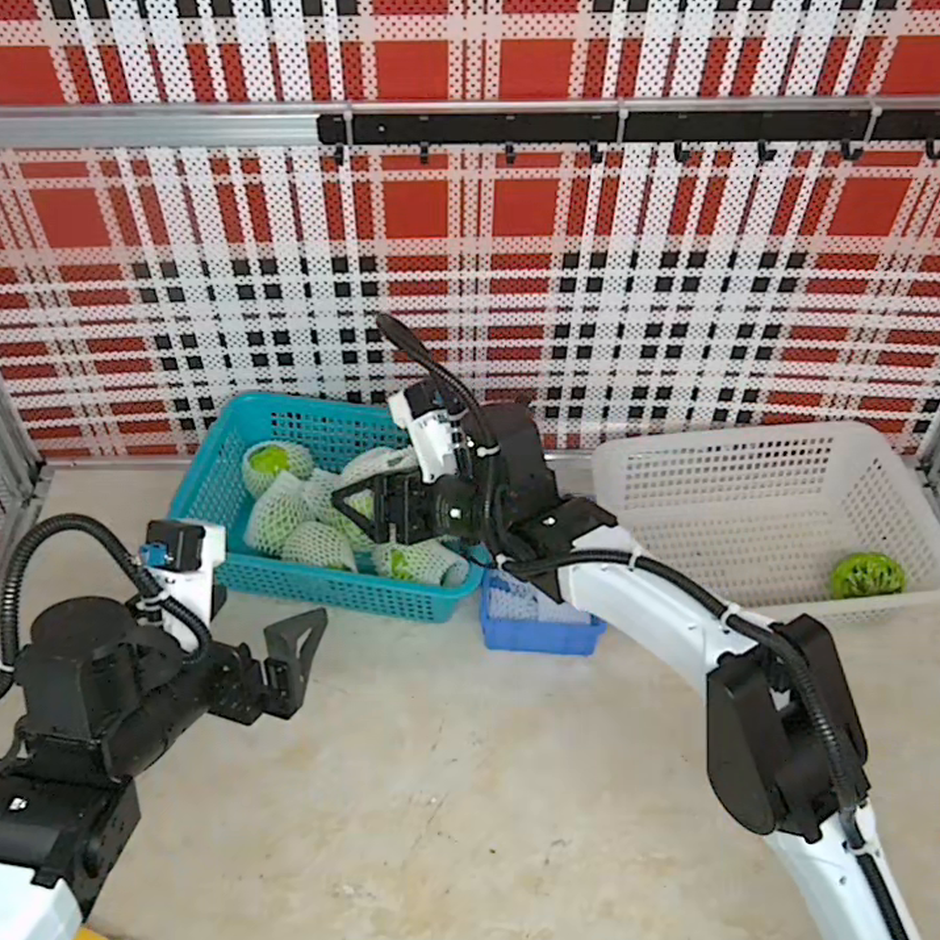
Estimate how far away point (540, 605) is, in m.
1.044
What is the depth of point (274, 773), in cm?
96.8
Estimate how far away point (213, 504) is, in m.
1.114
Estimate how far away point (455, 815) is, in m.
0.932
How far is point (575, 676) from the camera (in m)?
1.037
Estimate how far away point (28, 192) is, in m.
0.989
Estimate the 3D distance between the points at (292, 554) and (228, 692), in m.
0.398
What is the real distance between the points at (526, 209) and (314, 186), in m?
0.222
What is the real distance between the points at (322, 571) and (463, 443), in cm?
28.0
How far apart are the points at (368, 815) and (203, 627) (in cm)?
37.0
